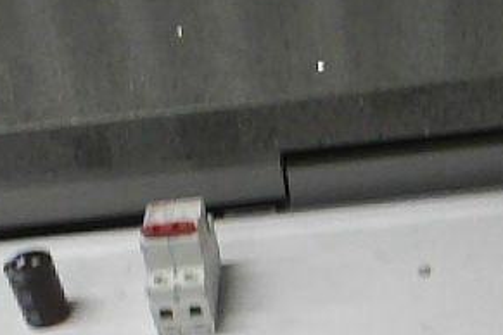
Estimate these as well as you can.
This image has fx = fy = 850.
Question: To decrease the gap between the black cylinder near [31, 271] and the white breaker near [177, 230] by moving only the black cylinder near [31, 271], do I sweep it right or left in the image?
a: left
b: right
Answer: b: right

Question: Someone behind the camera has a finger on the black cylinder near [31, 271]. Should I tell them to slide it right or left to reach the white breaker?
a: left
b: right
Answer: b: right

